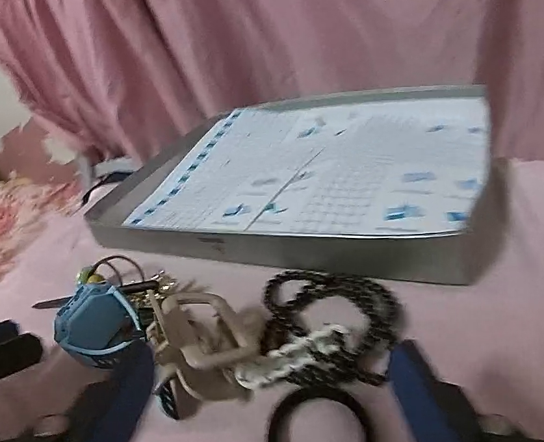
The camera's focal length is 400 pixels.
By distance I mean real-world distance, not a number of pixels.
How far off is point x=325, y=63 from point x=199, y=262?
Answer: 0.67 m
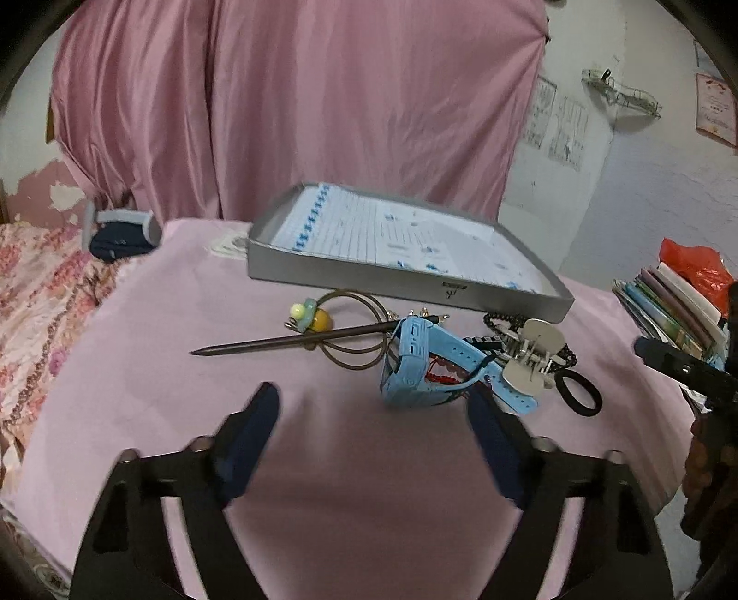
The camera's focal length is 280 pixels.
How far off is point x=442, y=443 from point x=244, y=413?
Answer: 0.11 m
